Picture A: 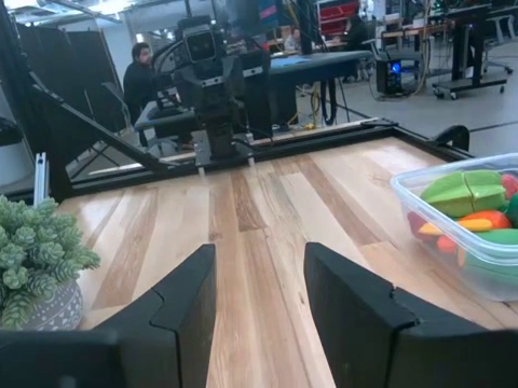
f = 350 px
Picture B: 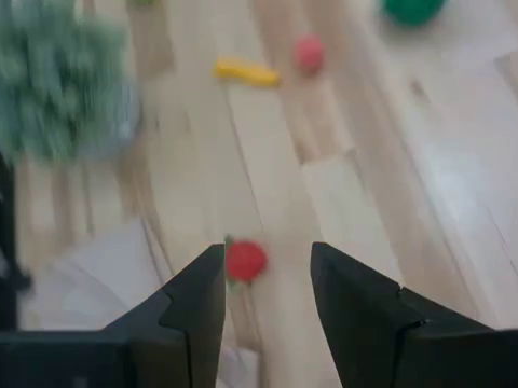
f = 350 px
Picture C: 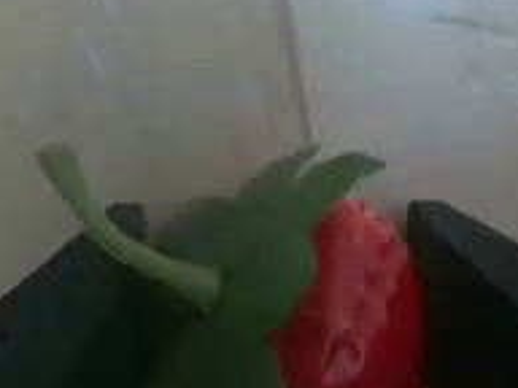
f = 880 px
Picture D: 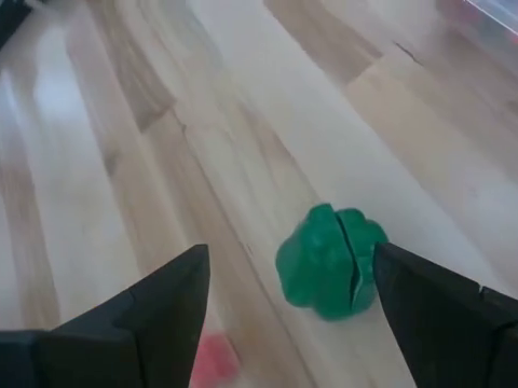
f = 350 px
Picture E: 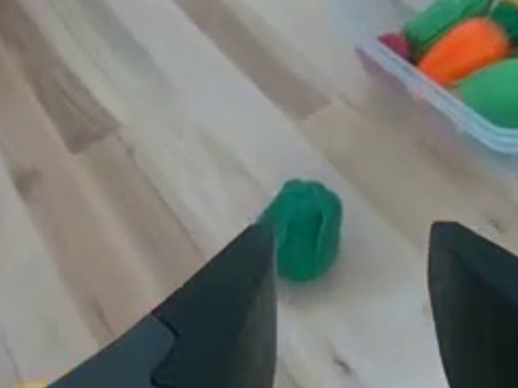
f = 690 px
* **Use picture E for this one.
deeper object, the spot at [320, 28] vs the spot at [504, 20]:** the spot at [320, 28]
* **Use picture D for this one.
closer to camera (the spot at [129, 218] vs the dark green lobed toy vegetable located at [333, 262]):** the dark green lobed toy vegetable located at [333, 262]
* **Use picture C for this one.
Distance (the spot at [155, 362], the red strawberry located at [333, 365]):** 1.9 cm
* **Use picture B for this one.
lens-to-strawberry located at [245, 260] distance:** 26.0 cm
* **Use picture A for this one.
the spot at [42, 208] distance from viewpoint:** 33.1 cm
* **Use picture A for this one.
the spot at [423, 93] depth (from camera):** 501.4 cm
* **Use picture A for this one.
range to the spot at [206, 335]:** 8.3 cm
